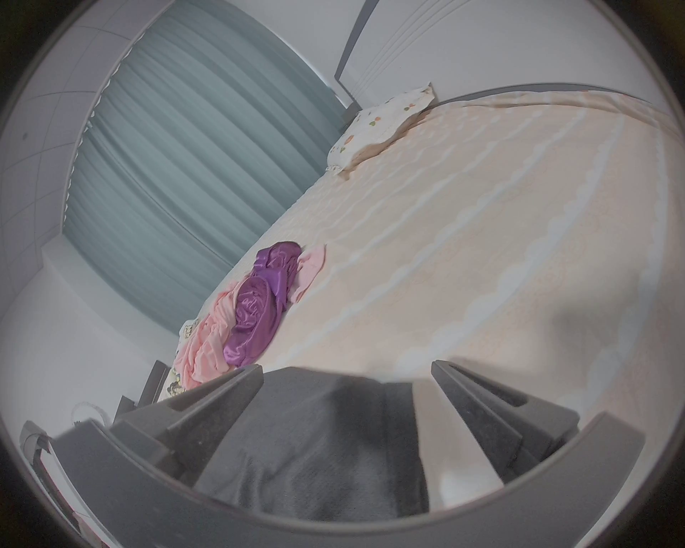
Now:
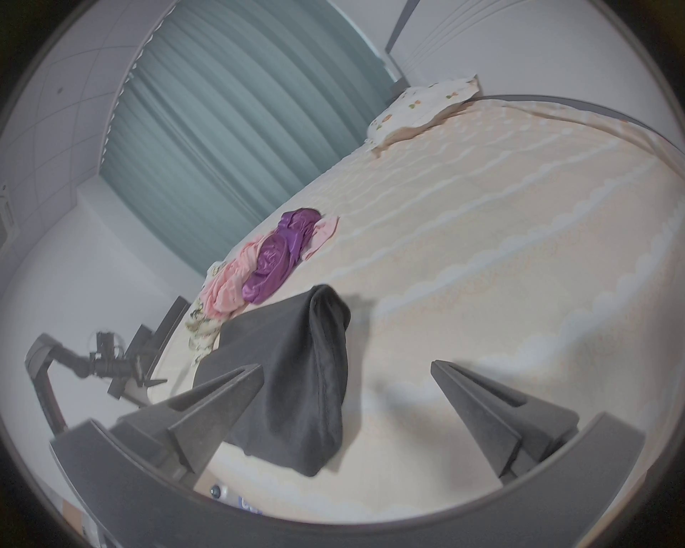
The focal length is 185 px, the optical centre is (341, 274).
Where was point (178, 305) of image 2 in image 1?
[157, 371]
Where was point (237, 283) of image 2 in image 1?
[215, 344]
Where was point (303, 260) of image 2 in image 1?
[293, 303]
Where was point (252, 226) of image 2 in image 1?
[224, 273]
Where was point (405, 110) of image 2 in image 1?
[367, 128]
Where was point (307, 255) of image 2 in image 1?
[297, 295]
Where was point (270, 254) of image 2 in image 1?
[250, 302]
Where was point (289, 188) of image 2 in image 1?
[257, 229]
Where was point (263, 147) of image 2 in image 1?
[224, 191]
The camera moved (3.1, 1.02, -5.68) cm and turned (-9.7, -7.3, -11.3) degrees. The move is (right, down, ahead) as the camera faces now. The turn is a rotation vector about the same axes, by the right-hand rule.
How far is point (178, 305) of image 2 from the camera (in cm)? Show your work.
Match in image 1: (157, 371)
Lens distortion: too large to triangulate
Estimated depth ≈ 201.8 cm
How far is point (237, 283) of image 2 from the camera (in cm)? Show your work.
Match in image 1: (215, 344)
Lens distortion: too large to triangulate
Estimated depth ≈ 35.2 cm
